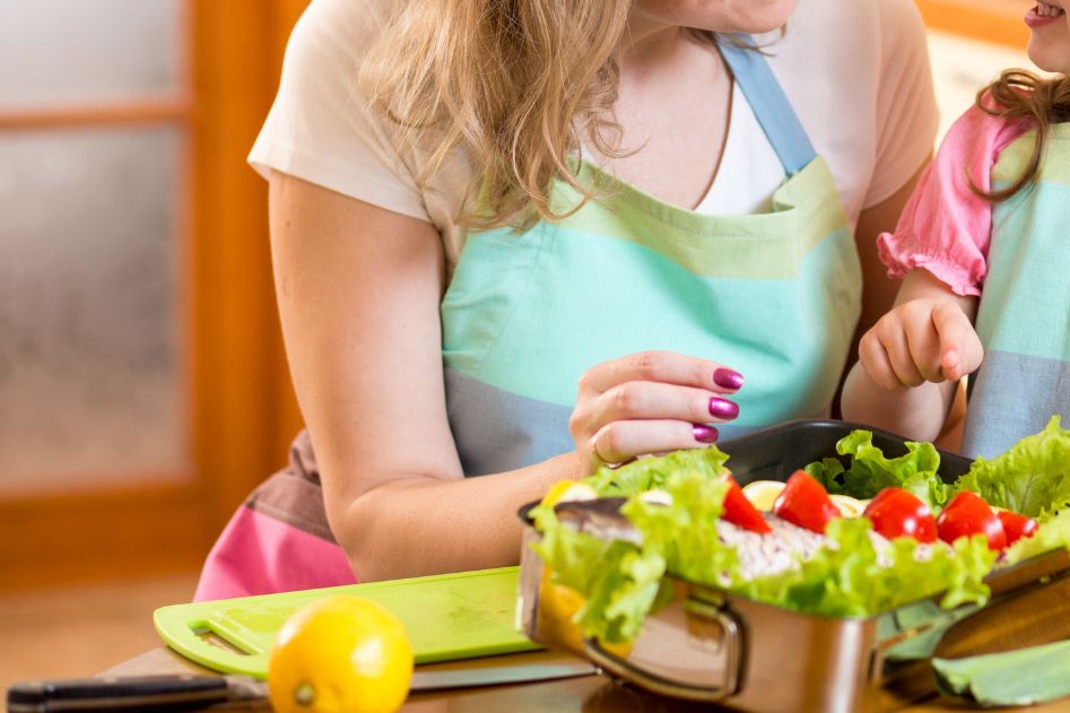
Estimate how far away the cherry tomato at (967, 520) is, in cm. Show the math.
Opposite edges: (937, 527), (1004, 527)
Physical size: about 3.2 cm
Size in pixels = 1004 - 937 = 67 px
Focal length: about 4050 px
Distance = focal length * physical size / size in pixels = 4050 * 3.2 / 67 = 193.4 cm
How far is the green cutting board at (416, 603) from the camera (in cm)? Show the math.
Opposite edges: (167, 647), (517, 610)
Physical size: about 16.9 cm
Size in pixels = sqrt((517 - 167)^2 + (647 - 610)^2) = 352 px
Distance = focal length * physical size / size in pixels = 4050 * 16.9 / 352 = 194.4 cm
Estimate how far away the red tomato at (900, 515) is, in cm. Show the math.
Opposite edges: (865, 518), (935, 518)
Physical size: about 3.3 cm
Size in pixels = 935 - 865 = 70 px
Distance = focal length * physical size / size in pixels = 4050 * 3.3 / 70 = 190.9 cm
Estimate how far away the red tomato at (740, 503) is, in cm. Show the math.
Opposite edges: (728, 478), (770, 532)
Physical size: about 3.2 cm
Size in pixels = sqrt((770 - 728)^2 + (532 - 478)^2) = 68 px
Distance = focal length * physical size / size in pixels = 4050 * 3.2 / 68 = 190.6 cm
